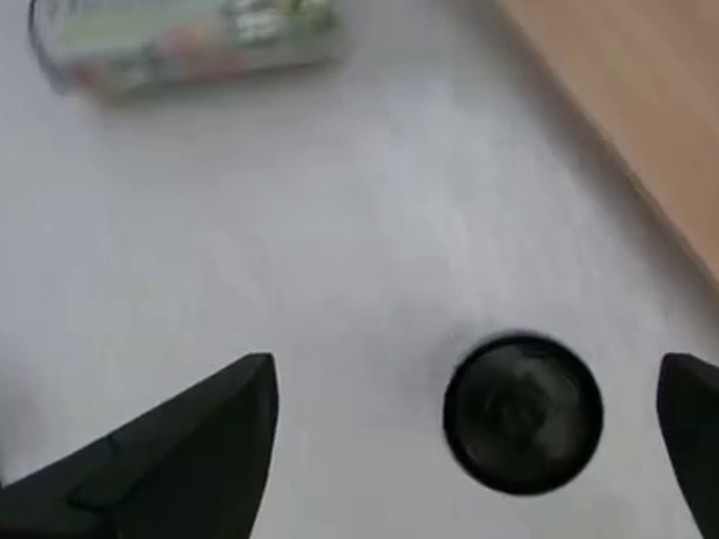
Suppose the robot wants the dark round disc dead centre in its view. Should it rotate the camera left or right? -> right
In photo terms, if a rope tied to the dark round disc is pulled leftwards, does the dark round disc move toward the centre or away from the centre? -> toward the centre
